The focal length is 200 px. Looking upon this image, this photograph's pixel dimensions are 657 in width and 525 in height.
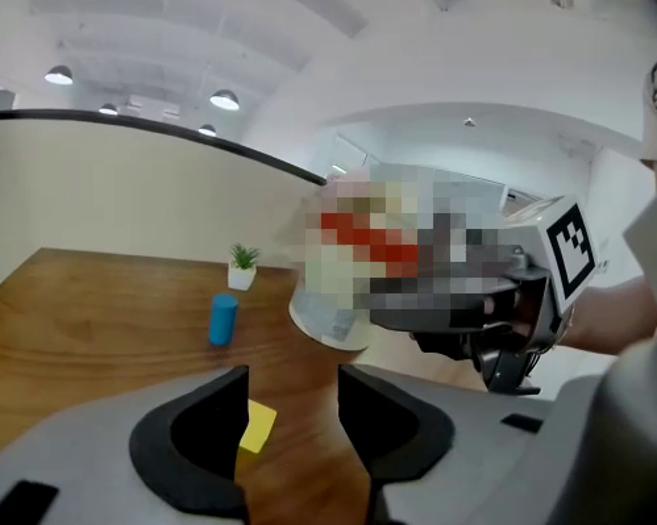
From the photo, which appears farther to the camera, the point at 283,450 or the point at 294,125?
the point at 294,125

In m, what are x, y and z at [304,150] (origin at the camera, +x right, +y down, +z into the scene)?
(-0.355, -1.904, 3.111)

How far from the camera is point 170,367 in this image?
154 millimetres

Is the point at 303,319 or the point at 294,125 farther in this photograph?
the point at 294,125

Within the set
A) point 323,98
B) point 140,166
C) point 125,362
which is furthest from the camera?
point 323,98

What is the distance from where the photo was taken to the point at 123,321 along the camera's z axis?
165 mm

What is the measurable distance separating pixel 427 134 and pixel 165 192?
411.0cm

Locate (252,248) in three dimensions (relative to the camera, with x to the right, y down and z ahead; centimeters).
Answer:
(-19.2, -3.8, 47.5)

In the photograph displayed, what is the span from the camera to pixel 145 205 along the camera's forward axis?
0.937ft

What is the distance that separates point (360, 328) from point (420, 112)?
228.7 cm

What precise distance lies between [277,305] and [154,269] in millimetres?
254

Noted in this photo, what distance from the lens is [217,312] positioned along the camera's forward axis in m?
0.203

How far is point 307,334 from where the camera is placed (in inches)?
12.39

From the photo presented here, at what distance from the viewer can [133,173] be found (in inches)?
9.84

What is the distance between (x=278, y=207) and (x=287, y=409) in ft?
1.415

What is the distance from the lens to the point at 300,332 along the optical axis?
1.032ft

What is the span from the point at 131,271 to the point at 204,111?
575.7cm

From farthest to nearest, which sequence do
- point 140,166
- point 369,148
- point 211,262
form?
1. point 369,148
2. point 211,262
3. point 140,166

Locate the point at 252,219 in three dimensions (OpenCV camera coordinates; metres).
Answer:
(-0.181, -0.106, 0.447)

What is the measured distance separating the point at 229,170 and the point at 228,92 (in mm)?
3725

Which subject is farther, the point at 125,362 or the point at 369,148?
the point at 369,148

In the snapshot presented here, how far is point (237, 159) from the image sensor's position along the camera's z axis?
0.373 meters

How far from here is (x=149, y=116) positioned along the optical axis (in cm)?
294.9
